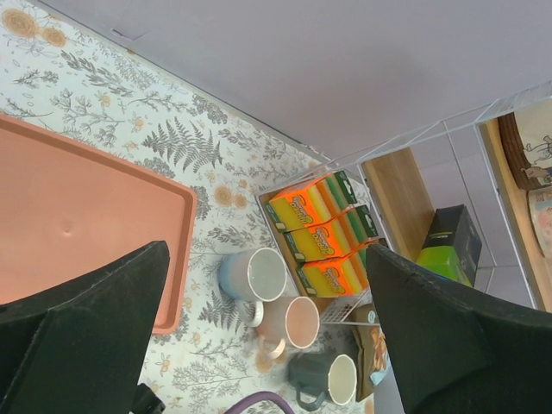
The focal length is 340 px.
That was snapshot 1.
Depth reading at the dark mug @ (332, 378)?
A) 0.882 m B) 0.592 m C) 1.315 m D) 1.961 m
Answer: B) 0.592 m
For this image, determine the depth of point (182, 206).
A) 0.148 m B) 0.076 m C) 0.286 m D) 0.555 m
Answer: D) 0.555 m
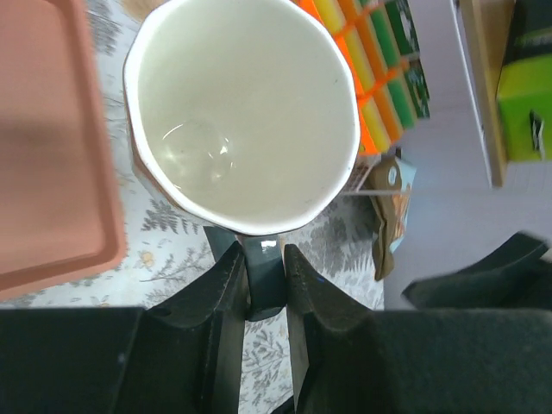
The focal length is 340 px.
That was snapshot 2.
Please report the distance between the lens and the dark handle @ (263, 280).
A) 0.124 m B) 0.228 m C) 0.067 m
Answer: A) 0.124 m
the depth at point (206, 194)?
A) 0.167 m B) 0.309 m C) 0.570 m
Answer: A) 0.167 m
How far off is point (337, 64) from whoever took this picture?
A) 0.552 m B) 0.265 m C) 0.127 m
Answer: C) 0.127 m
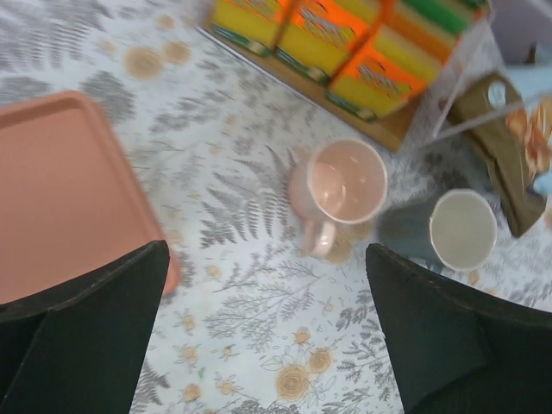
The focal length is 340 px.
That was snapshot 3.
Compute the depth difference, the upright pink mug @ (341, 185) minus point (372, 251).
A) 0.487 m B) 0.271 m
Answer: B) 0.271 m
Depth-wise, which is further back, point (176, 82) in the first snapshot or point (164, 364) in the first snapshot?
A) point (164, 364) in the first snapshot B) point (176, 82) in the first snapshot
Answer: B) point (176, 82) in the first snapshot
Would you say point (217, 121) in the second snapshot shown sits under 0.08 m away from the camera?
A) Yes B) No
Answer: B) No
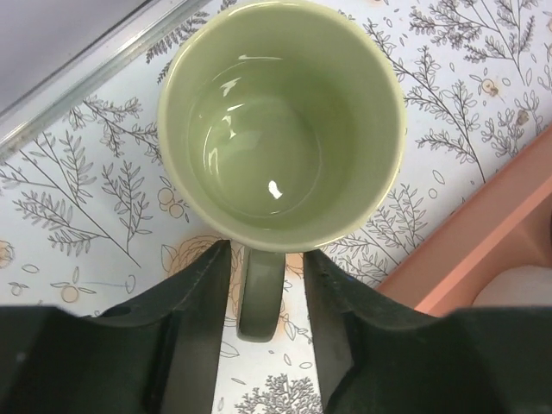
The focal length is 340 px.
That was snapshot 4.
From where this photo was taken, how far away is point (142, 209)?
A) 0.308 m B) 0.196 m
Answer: B) 0.196 m
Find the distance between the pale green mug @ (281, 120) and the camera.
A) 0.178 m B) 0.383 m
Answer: A) 0.178 m
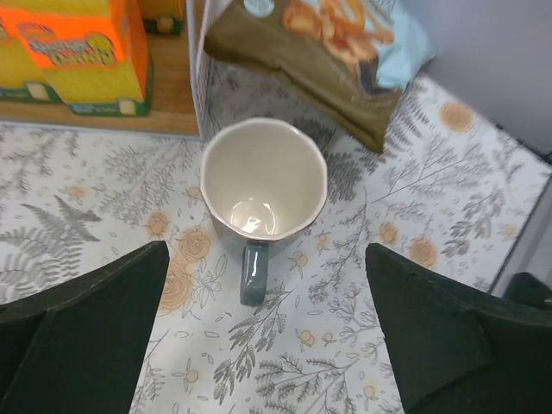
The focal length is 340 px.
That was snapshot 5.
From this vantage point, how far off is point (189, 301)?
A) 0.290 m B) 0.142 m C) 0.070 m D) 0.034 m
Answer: A) 0.290 m
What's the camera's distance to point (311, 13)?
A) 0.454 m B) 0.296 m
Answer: B) 0.296 m
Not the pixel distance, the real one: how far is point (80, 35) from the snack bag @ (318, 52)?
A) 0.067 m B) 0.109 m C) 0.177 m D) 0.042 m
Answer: C) 0.177 m
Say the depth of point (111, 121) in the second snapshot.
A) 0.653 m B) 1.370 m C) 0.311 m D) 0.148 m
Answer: C) 0.311 m
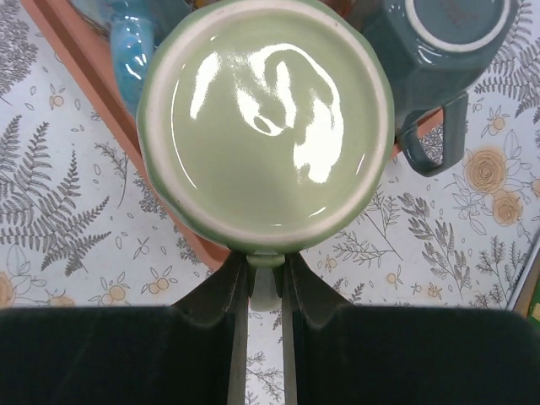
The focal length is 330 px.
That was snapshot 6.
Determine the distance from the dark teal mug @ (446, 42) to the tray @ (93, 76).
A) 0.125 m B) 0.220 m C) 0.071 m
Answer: B) 0.220 m
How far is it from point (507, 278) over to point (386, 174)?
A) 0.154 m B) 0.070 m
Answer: A) 0.154 m
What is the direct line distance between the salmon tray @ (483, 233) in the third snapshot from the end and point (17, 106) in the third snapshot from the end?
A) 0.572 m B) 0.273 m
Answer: B) 0.273 m
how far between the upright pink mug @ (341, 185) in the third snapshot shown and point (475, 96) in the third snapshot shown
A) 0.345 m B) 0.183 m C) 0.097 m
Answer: B) 0.183 m
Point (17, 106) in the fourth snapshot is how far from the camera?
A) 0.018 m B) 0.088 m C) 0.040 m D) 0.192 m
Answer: D) 0.192 m
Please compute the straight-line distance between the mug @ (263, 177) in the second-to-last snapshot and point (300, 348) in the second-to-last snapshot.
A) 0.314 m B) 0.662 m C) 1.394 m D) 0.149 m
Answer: D) 0.149 m
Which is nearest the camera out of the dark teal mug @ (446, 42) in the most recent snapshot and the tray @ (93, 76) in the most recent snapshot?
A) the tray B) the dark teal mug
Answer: B) the dark teal mug
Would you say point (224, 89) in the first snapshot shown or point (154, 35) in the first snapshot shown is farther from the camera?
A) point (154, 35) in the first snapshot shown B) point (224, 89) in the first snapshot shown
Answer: B) point (224, 89) in the first snapshot shown
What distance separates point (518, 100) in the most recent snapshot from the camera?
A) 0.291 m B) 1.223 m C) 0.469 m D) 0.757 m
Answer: A) 0.291 m
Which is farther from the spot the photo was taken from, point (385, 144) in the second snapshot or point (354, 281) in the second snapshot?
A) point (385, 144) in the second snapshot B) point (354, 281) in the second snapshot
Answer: B) point (354, 281) in the second snapshot
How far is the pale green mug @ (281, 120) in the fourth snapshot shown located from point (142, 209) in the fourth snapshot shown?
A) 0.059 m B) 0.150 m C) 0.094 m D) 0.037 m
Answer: C) 0.094 m
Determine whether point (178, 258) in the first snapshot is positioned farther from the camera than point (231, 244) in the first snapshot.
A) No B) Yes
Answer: A) No
